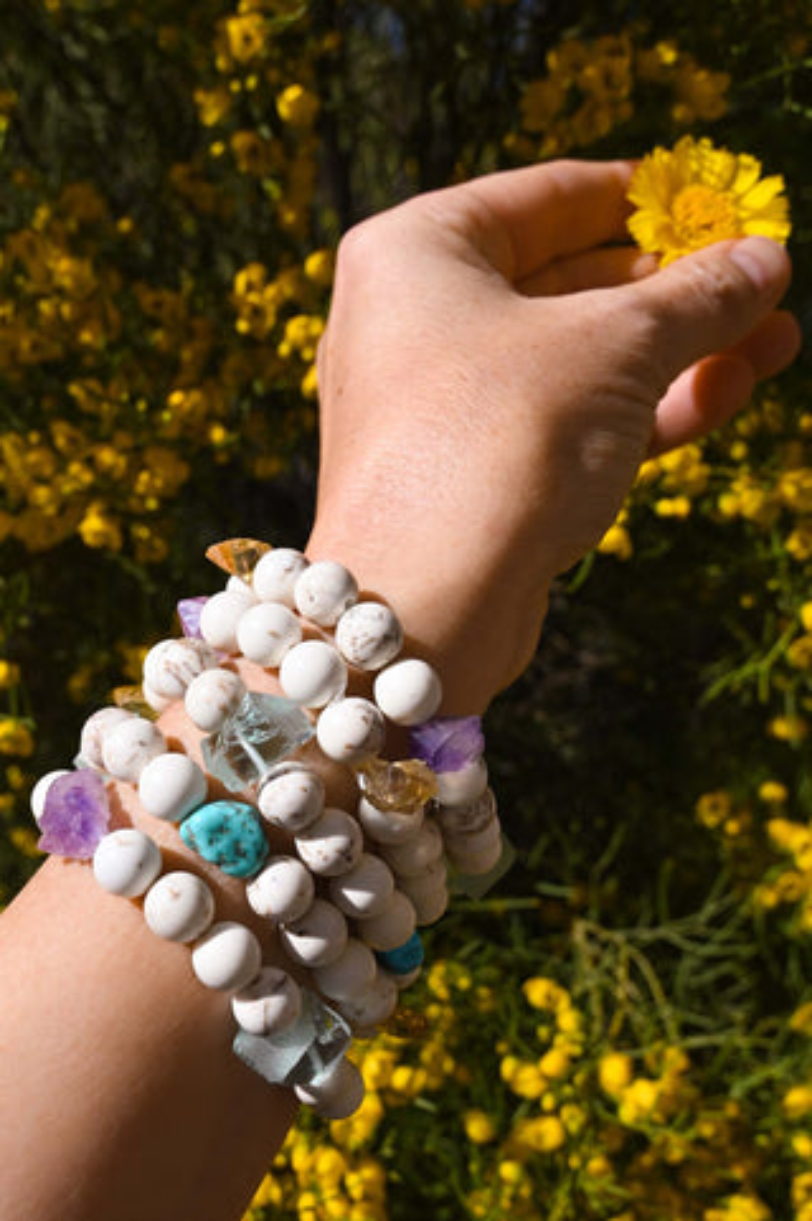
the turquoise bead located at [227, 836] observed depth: 24.4 centimeters
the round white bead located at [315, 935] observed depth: 24.9 centimeters
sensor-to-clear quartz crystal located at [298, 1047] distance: 24.7 centimeters
